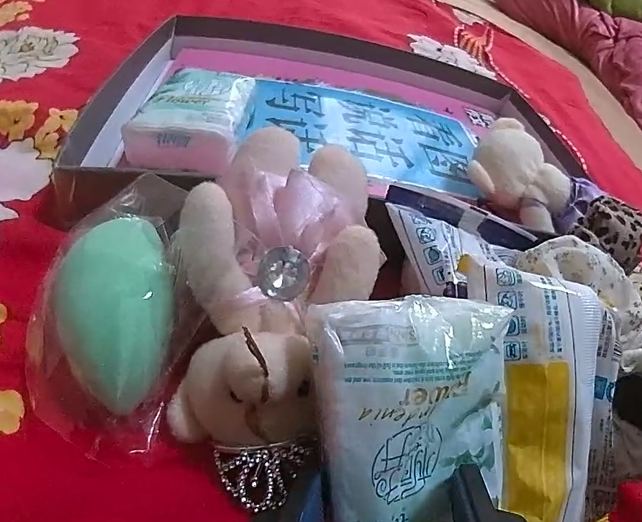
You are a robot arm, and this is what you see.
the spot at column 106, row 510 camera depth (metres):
0.106
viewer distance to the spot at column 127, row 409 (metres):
0.121
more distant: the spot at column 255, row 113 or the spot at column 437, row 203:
spot at column 255, row 113
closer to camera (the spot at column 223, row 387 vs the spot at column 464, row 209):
spot at column 223, row 387
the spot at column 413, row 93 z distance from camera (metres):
0.361
